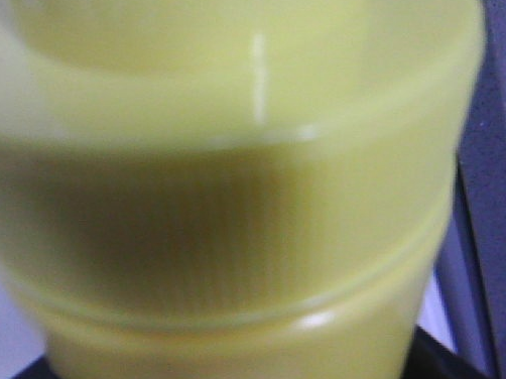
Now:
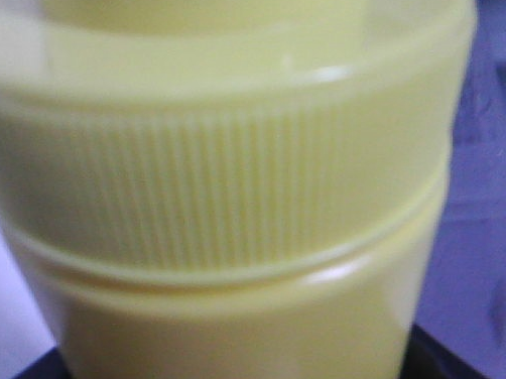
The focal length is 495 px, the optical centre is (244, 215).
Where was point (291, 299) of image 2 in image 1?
moved
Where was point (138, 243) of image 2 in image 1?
moved
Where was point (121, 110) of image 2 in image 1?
moved
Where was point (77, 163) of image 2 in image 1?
moved
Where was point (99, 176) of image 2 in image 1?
moved
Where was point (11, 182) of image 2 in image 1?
moved
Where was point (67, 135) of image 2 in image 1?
moved
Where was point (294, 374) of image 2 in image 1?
moved
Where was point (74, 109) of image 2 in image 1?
moved
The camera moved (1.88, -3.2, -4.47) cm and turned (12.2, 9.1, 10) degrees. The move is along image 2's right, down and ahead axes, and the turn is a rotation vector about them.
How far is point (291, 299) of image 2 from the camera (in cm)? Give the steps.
In image 1: it moved, so can't triangulate
Depth ≈ 7.1 cm
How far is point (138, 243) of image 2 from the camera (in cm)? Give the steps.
In image 1: it moved, so can't triangulate
Depth ≈ 6.4 cm
